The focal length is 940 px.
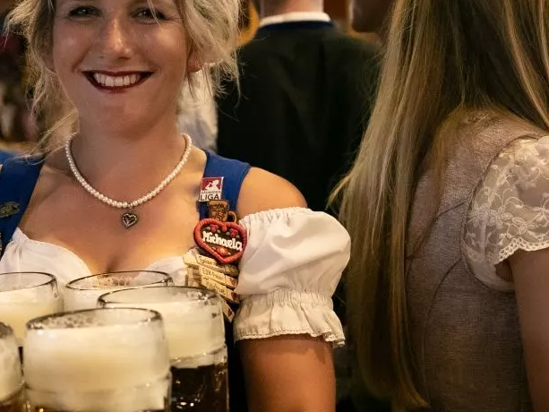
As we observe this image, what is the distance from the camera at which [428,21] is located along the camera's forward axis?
57.5 inches

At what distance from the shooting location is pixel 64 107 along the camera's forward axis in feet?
4.77

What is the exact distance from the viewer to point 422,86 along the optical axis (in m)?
1.46

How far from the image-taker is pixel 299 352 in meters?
1.09

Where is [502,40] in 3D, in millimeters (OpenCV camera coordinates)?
(317, -231, 1413)

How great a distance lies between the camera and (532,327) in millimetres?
1259

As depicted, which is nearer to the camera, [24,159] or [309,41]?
[24,159]

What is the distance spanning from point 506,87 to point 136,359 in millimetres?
889

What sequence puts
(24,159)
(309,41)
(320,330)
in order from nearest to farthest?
1. (320,330)
2. (24,159)
3. (309,41)

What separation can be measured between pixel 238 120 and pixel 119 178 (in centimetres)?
131

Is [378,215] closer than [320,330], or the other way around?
[320,330]

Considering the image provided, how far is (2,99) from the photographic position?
6.75 m

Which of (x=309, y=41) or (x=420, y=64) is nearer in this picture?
(x=420, y=64)

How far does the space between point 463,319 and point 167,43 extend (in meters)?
0.56

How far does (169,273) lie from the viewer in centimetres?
110

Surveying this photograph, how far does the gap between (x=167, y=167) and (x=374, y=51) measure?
1390 mm

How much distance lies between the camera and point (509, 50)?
1.41 meters

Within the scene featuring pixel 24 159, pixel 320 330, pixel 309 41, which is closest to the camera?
pixel 320 330

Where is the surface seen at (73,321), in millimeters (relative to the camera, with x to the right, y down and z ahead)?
(-153, 88, 706)

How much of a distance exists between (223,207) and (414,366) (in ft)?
1.39

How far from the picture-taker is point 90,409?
0.68m

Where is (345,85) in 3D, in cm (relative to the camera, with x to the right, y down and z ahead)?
(18, -31, 255)

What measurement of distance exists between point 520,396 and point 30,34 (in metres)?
0.86
